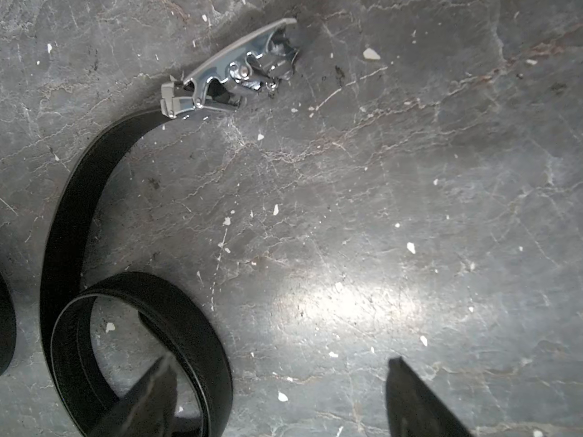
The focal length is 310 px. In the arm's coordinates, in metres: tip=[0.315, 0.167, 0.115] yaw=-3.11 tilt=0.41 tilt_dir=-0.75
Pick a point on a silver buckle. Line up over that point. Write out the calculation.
Silver buckle: pixel (251, 66)
Going straight down, the gripper lands at: (340, 253)
Error right in the image ≈ -0.050 m
Error up in the image ≈ 0.104 m
Image right, in the arm's axes = (cos(yaw), sin(yaw)) = (cos(-3.11), sin(-3.11)) = (-1.000, -0.032)
Image up, in the arm's axes = (-sin(yaw), cos(yaw)) = (0.032, -1.000)
Move = error right × image right + error up × image up = -0.050 × (-1.000, -0.032) + 0.104 × (0.032, -1.000) = (0.053, -0.102) m
Goal = tip + move = (0.315, 0.167) + (0.053, -0.102) = (0.368, 0.065) m
Length of the move = √(0.053² + (-0.102)²) = 0.115 m
Lined up to begin with (within 0.02 m)? 0.115 ≥ 0.02, so no
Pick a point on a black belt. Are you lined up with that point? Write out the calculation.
Black belt: pixel (172, 317)
Going straight down, the gripper lands at: (340, 253)
Error right in the image ≈ -0.115 m
Error up in the image ≈ -0.050 m
Image right, in the arm's axes = (cos(yaw), sin(yaw)) = (cos(-3.11), sin(-3.11)) = (-1.000, -0.032)
Image up, in the arm's axes = (-sin(yaw), cos(yaw)) = (0.032, -1.000)
Move = error right × image right + error up × image up = -0.115 × (-1.000, -0.032) + (-0.050) × (0.032, -1.000) = (0.113, 0.054) m
Goal = tip + move = (0.315, 0.167) + (0.113, 0.054) = (0.428, 0.221) m
Length of the move = √(0.113² + 0.054²) = 0.125 m
Lined up (within 0.02 m)? 0.125 ≥ 0.02, so no
